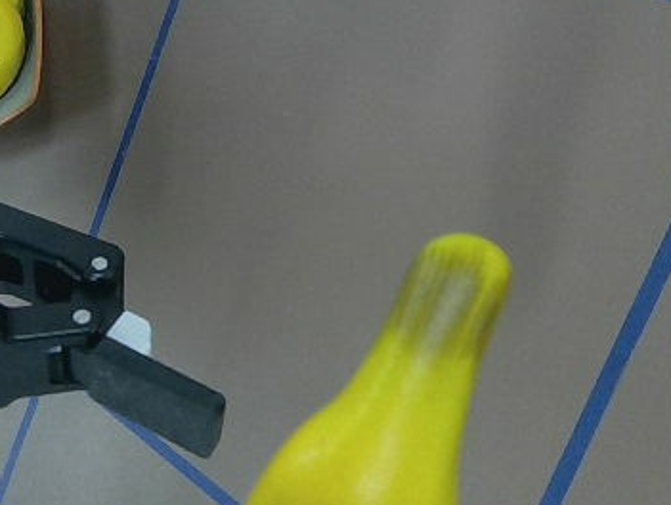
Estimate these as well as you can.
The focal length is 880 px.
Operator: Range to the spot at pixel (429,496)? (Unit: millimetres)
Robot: 132 millimetres
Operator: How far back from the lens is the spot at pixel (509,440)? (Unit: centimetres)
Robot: 51 centimetres
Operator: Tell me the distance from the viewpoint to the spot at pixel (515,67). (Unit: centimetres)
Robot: 52 centimetres
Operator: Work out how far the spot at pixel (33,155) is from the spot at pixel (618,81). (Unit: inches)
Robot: 19 inches
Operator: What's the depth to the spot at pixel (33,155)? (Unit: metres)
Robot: 0.75 metres
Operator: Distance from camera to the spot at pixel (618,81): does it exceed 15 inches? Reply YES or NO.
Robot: YES
